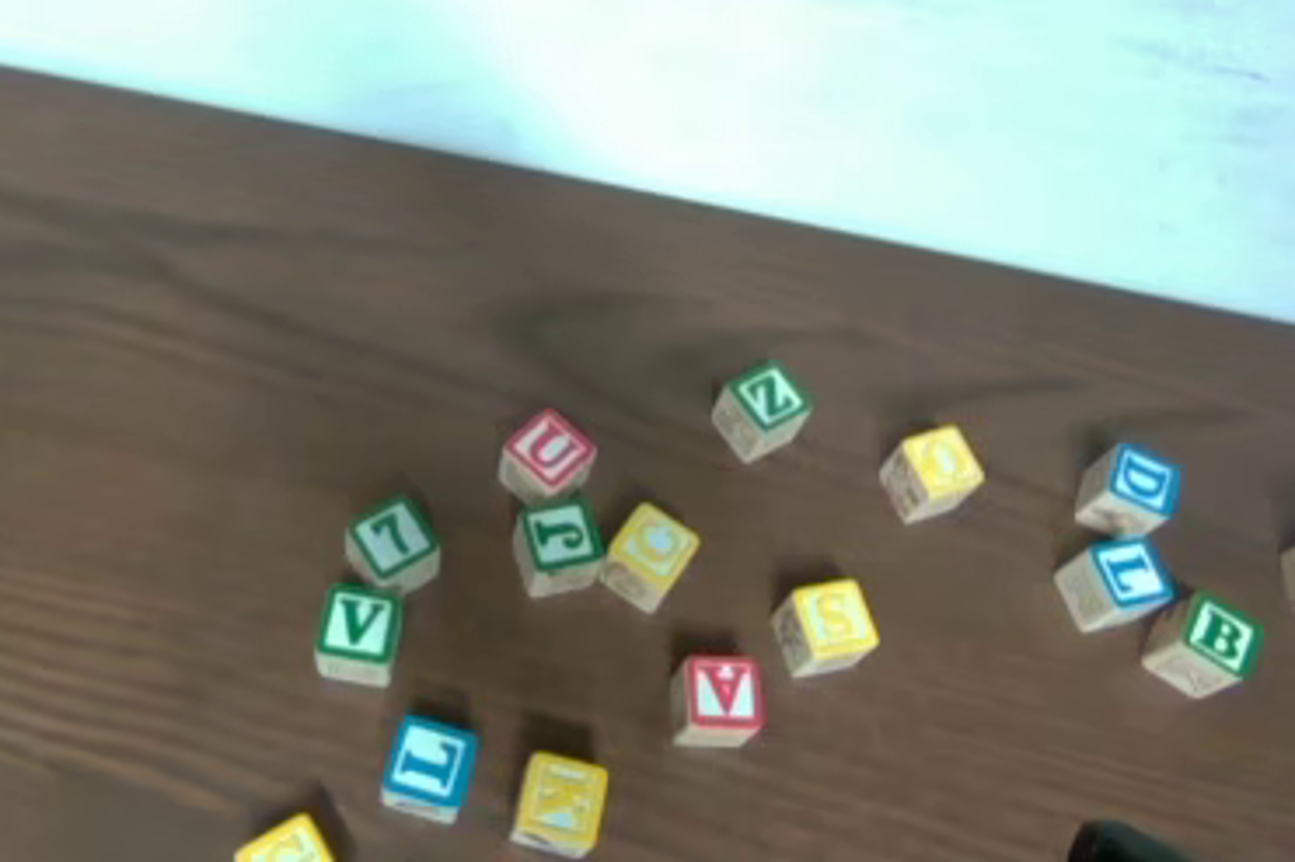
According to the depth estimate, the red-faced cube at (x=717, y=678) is 0.456 m from the camera.
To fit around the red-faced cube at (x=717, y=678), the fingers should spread 0.035 m.
